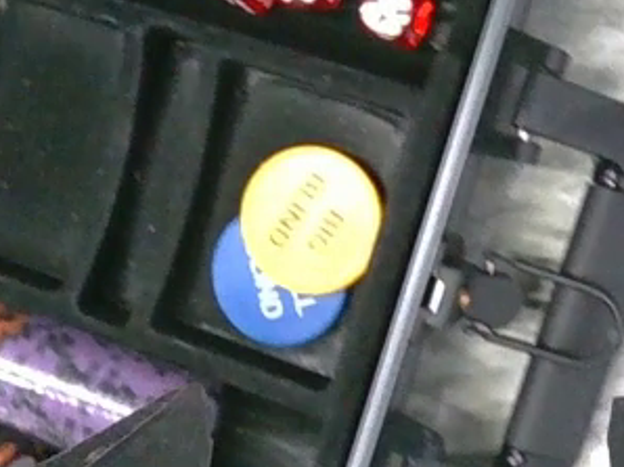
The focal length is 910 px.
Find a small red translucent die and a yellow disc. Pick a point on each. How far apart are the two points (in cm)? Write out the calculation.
Small red translucent die: at (394, 13), depth: about 28.0 cm
Yellow disc: at (308, 208), depth: about 30.1 cm
Difference across the image: about 6.5 cm
Depth difference = 30.1 - 28.0 = 2.1 cm
Distance = sqrt(difference across the image^2 + depth difference^2) = sqrt(6.5^2 + 2.1^2) = 6.8 cm
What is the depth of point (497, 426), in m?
0.313
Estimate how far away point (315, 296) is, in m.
0.307
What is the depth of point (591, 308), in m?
0.283
